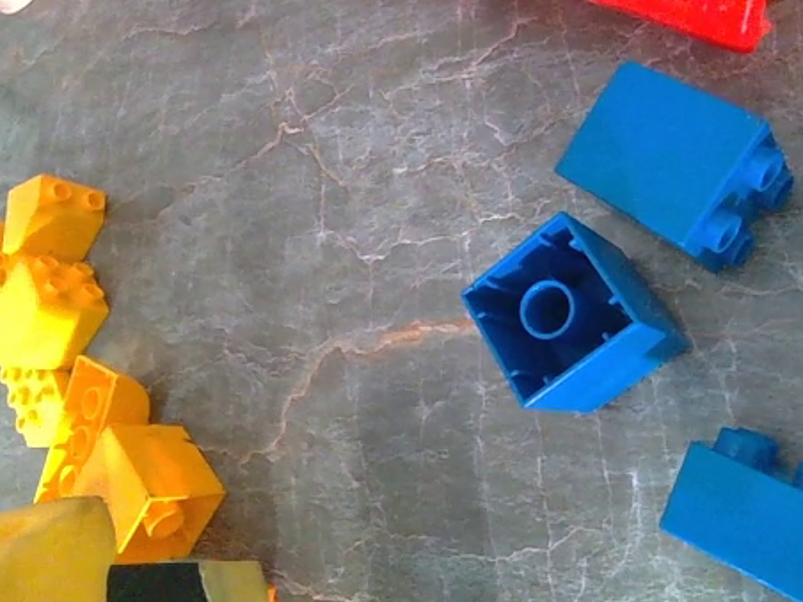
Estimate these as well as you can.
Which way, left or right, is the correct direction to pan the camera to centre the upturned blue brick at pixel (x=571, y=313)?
right

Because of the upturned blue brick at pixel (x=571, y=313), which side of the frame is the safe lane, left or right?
left

